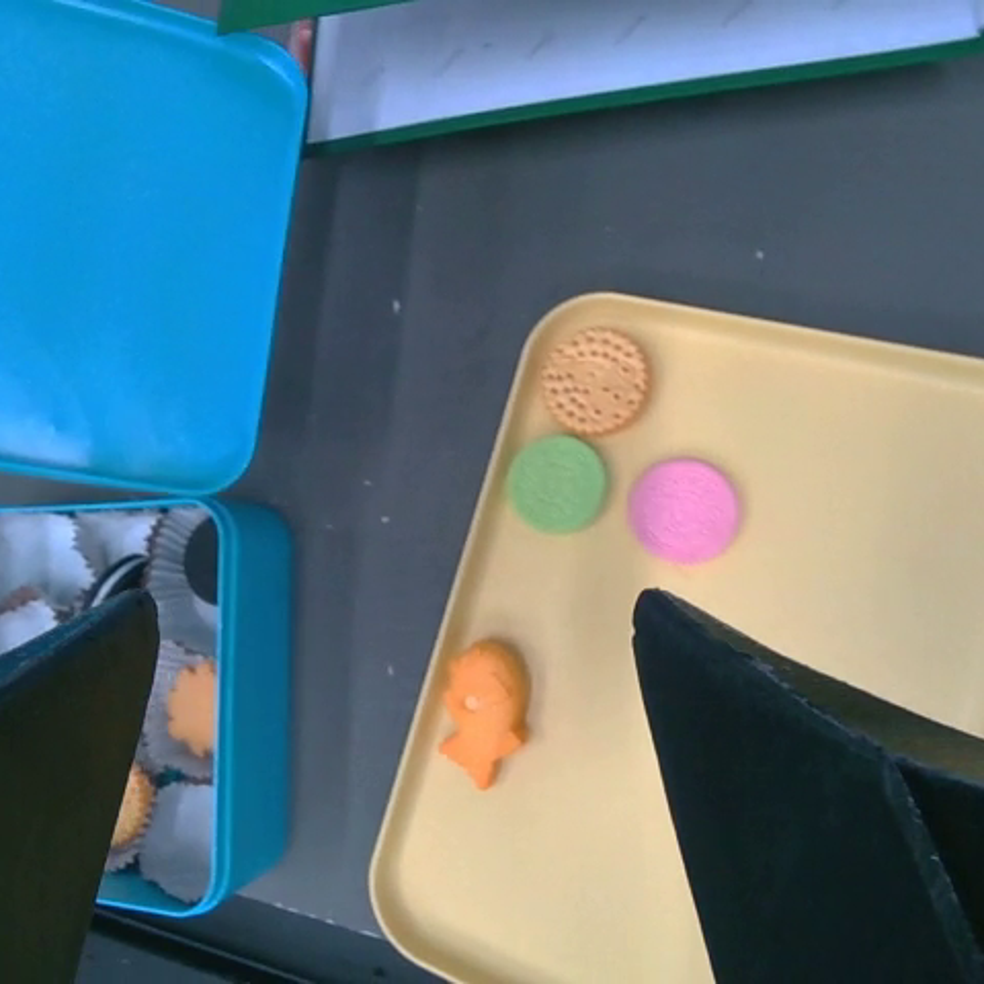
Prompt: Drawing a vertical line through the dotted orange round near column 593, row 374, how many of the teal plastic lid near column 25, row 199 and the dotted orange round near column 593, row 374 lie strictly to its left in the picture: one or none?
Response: One.

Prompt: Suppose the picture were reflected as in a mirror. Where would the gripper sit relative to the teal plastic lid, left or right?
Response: Left.

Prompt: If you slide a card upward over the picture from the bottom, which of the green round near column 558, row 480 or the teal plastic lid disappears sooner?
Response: The green round.

